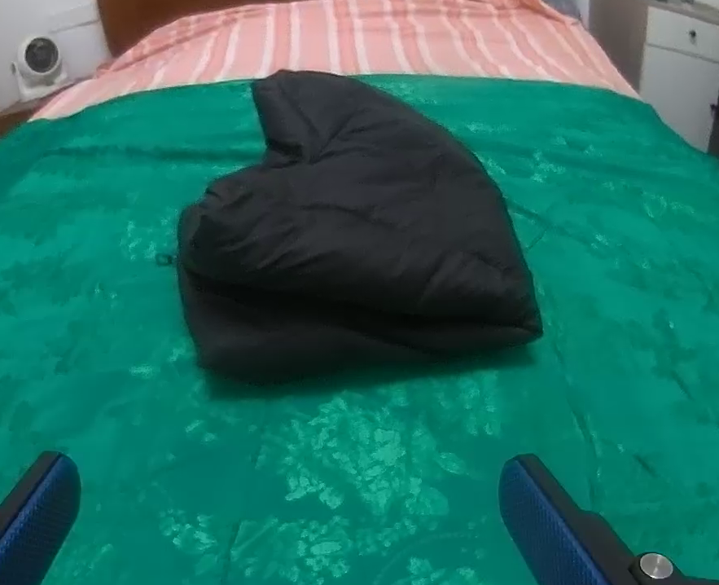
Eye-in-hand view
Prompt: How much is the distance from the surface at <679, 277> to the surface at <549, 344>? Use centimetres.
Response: 23.2 centimetres.

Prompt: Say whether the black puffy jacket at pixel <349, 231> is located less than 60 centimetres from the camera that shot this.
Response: Yes.

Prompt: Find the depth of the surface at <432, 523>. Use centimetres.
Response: 28.9 centimetres.

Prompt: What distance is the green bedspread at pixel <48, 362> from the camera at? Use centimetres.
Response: 41.4 centimetres.

